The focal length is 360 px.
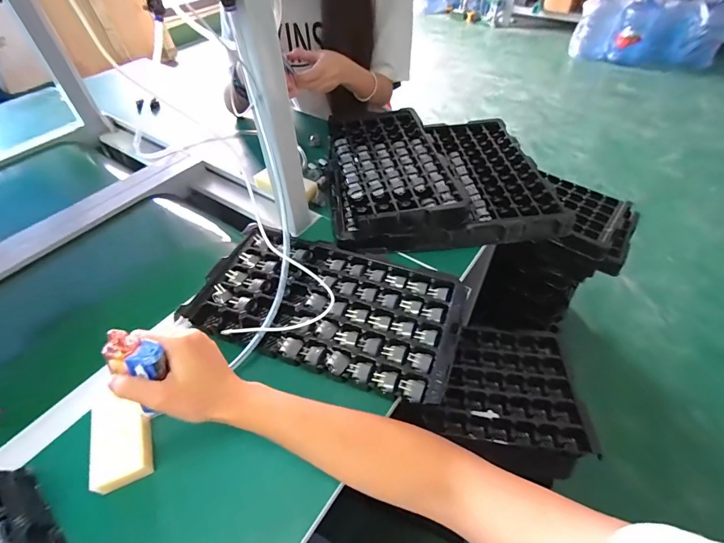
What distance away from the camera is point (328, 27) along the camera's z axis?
84.0 cm

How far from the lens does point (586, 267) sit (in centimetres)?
73.9

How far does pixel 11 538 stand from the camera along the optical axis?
1.087ft

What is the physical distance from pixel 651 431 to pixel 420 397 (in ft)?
3.976

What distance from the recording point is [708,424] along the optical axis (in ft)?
3.756

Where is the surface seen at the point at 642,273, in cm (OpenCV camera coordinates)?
(126.7, 0.9, 162.2)

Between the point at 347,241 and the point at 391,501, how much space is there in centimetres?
36.4

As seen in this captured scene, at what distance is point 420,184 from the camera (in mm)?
639

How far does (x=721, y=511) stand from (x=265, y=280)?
145.2cm

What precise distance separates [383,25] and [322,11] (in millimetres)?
144

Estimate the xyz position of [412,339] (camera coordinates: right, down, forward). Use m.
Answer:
(0.065, 0.088, 0.463)

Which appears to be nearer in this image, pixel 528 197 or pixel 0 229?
pixel 528 197

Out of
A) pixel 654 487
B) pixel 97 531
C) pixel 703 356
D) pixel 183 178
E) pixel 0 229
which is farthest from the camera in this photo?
pixel 703 356

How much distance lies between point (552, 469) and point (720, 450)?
1.048 m

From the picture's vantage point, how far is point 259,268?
550 millimetres

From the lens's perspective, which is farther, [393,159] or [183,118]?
[183,118]

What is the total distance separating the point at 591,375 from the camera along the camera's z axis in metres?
1.290

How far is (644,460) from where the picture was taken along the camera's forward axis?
114.2 centimetres

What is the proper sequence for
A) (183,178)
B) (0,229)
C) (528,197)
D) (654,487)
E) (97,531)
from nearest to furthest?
(97,531) < (528,197) < (183,178) < (0,229) < (654,487)

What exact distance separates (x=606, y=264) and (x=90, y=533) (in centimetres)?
86.6

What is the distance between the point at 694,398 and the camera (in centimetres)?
118.1

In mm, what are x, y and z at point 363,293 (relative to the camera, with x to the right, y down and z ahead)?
(3, 32, 520)

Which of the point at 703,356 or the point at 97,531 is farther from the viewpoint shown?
the point at 703,356
